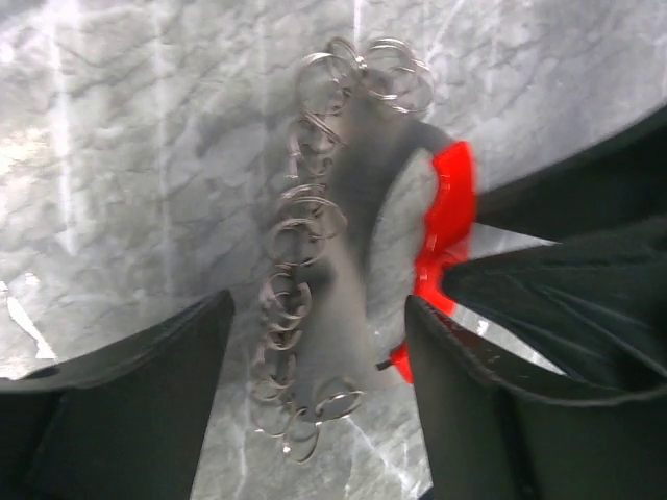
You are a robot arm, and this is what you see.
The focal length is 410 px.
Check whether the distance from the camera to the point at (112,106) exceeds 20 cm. No
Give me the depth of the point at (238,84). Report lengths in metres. Its depth is about 0.144 m.
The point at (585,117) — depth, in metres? Looks like 0.231 m.
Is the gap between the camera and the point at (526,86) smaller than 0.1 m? No
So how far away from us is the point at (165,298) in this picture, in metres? I'd say 0.146 m.
